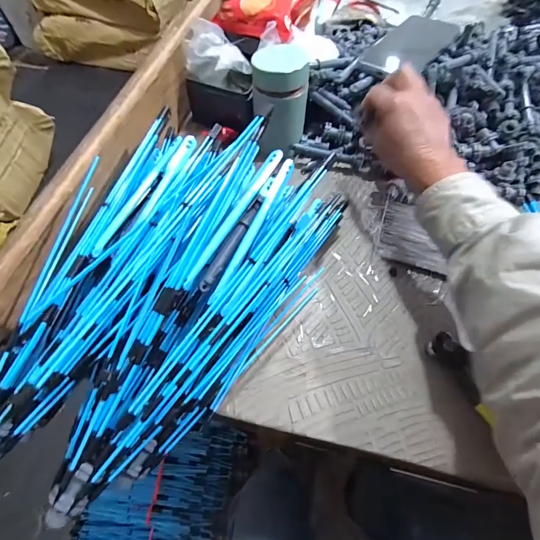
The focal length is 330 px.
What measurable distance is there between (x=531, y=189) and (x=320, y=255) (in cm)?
28.4

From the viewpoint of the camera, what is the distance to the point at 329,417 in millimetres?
285

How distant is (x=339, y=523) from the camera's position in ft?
2.580

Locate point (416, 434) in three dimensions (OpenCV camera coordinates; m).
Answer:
(0.126, 0.140, 0.279)

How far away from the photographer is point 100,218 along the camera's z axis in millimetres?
273

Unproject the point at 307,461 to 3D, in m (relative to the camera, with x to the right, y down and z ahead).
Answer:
(0.100, 0.513, 0.876)

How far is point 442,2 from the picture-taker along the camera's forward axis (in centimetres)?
61.7

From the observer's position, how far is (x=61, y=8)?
1.515 m

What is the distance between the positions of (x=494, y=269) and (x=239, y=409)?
0.229 metres

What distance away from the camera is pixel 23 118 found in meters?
1.195

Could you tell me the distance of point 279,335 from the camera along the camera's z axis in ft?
1.056

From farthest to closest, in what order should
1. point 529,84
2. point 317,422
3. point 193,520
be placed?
point 193,520
point 529,84
point 317,422

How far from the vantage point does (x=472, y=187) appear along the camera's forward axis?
0.278 metres

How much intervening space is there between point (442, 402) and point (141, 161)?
348mm

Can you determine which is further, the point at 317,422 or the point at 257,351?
the point at 257,351

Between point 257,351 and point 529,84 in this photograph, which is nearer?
point 257,351

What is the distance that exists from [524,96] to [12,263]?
1.939 feet

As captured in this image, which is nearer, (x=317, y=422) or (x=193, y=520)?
(x=317, y=422)

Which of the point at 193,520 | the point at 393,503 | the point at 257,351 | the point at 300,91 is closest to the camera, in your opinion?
the point at 257,351

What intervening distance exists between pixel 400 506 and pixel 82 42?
7.087 feet

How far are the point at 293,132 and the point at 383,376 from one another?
0.306 m

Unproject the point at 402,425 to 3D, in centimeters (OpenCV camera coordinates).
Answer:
(11.4, 13.4, 28.0)

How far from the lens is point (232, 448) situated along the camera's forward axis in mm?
646
